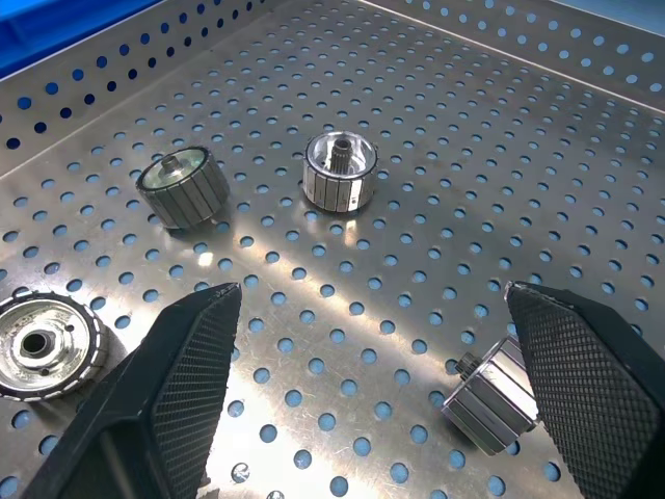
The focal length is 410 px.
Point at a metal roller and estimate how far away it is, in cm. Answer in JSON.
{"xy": [183, 186], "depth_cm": 18.9}
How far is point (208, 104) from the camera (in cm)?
26.8
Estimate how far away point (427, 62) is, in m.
0.309
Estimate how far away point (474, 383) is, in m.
0.137
